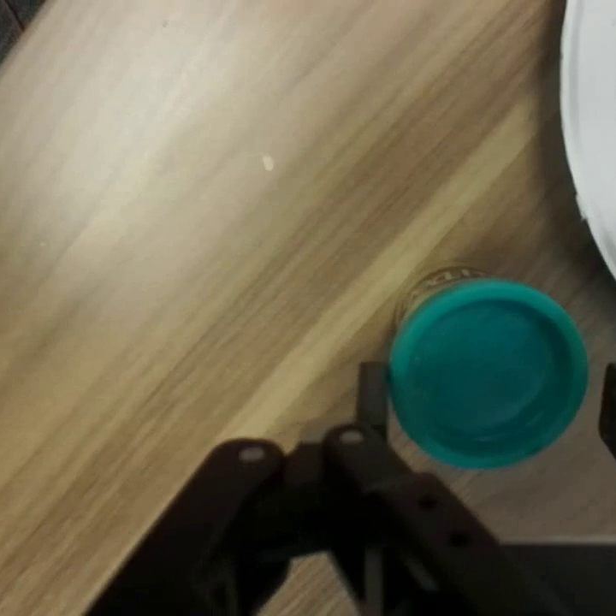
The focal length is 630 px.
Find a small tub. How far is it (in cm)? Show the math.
Position in the image: (488, 372)
Opposite edges: (390, 348), (582, 401)
Size in the image = √((582 − 390)² + (401 − 348)²) = 199 px
Actual size ≈ 5.1 cm
Distance = focal length × actual size ÷ size in the image = 630 × 5.1 ÷ 199 = 16.1 cm
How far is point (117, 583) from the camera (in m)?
0.09
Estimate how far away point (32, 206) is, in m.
0.19
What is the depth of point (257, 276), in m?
0.20
